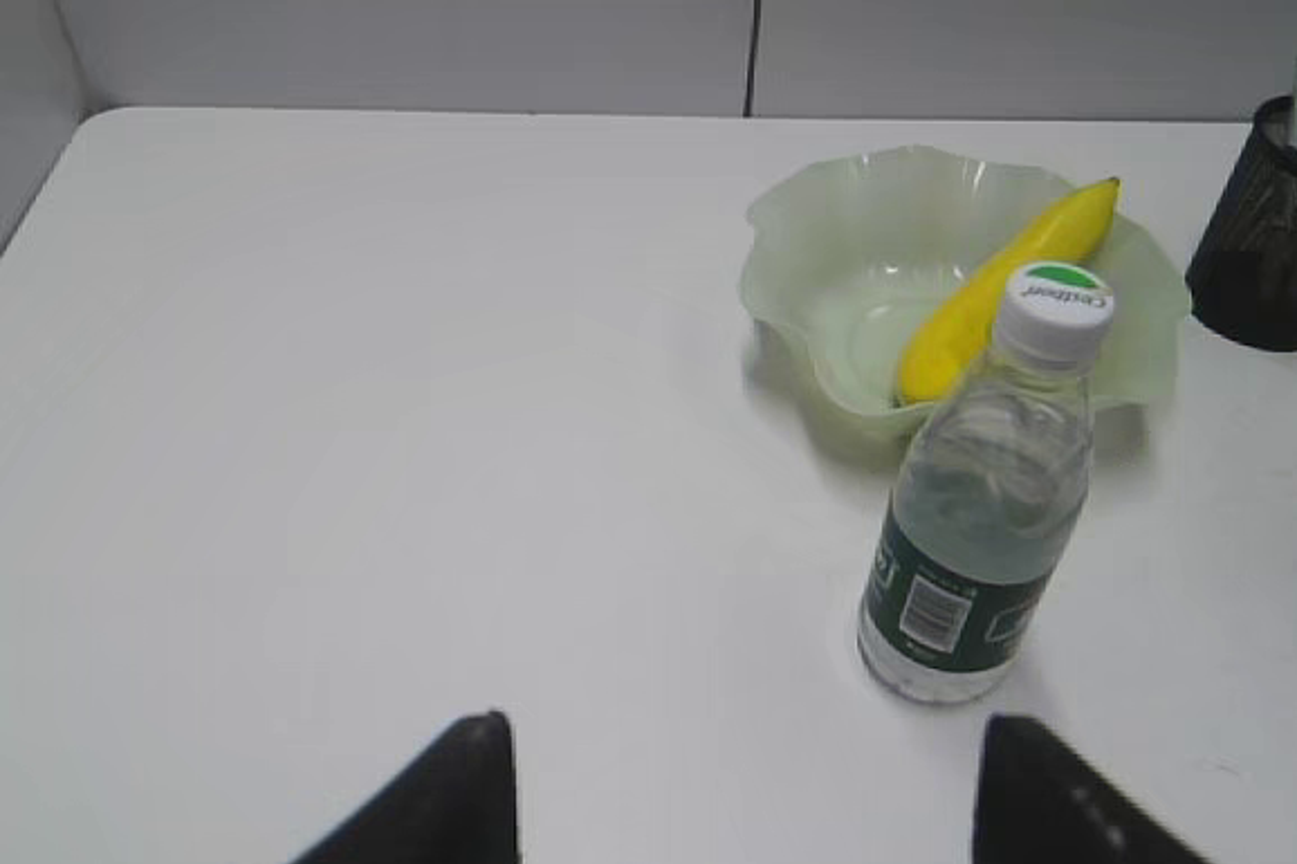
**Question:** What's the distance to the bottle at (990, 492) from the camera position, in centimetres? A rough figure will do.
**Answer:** Somewhere near 34 cm.

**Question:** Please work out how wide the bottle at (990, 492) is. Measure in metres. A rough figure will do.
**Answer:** Approximately 0.05 m.

